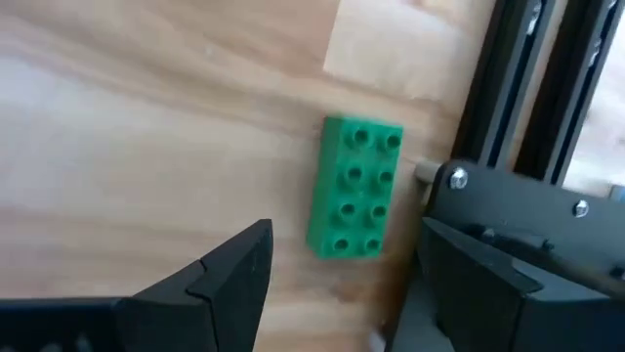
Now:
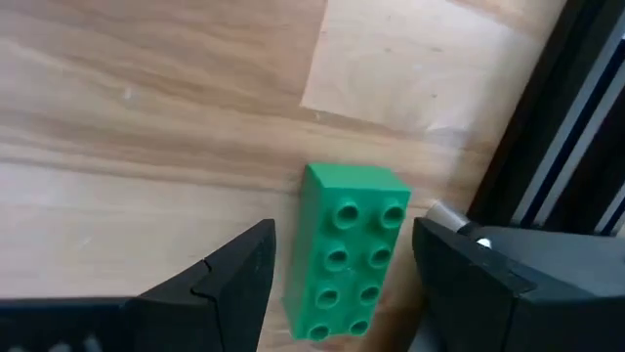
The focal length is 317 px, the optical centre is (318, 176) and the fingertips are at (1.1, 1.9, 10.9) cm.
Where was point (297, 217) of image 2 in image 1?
[319, 157]
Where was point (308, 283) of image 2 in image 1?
[334, 198]
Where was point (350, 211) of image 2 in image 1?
[363, 134]
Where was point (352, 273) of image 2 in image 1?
[363, 196]
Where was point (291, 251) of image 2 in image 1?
[314, 182]
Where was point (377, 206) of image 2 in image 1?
[381, 134]
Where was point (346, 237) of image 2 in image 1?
[360, 156]
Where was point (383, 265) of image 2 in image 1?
[388, 186]
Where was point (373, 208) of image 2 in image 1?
[379, 135]
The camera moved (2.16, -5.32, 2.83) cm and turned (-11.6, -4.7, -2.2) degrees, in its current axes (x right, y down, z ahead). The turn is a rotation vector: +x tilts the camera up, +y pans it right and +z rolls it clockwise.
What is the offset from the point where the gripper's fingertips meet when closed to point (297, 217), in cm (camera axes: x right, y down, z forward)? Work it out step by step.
In image 1: (319, 157)
Lens distortion: small
With the camera's turn undone = (319, 157) rotated by (11.6, 4.7, 2.2) degrees = (348, 91)
Shift in y = 91 - 217 = -126 px
Pixels from centre = 91 - 176 = -85 px
Depth = (focal length * move down - pixels from centre * move ahead) / shift = (317 * (-5.32) - (-85) * 2.83) / (-126) = (-1686.44 - (-240.55)) / (-126) = -1445.89 / (-126) = 11.5 cm
Right of the camera = (x - centre x) * depth / focal length = (297 - 318) * 11.5 / 317 = -0.8 cm
Down from the camera = (y - centre y) * depth / focal length = (217 - 176) * 11.5 / 317 = 1.5 cm
From the fingertips = (right, down, depth) - fingertips = (-0.8, 1.5, 11.5) - (1.1, 1.9, 10.9) = (-1.9, -0.4, 0.6) cm
Would the fingertips close on that exact spot? maybe
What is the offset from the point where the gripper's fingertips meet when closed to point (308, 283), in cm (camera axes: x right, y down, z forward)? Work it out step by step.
In image 1: (334, 198)
Lens distortion: small
With the camera's turn undone = (334, 198) rotated by (11.6, 4.7, 2.2) degrees = (361, 135)
Shift in y = 135 - 283 = -148 px
Pixels from centre = 135 - 176 = -41 px
Depth = (focal length * move down - pixels from centre * move ahead) / shift = (317 * (-5.32) - (-41) * 2.83) / (-148) = (-1686.44 - (-116.03)) / (-148) = -1570.41 / (-148) = 10.6 cm
Right of the camera = (x - centre x) * depth / focal length = (308 - 318) * 10.6 / 317 = -0.3 cm
Down from the camera = (y - centre y) * depth / focal length = (283 - 176) * 10.6 / 317 = 3.6 cm
From the fingertips = (right, down, depth) - fingertips = (-0.3, 3.6, 10.6) - (1.1, 1.9, 10.9) = (-1.4, 1.7, -0.3) cm
Would the fingertips close on that exact spot? maybe
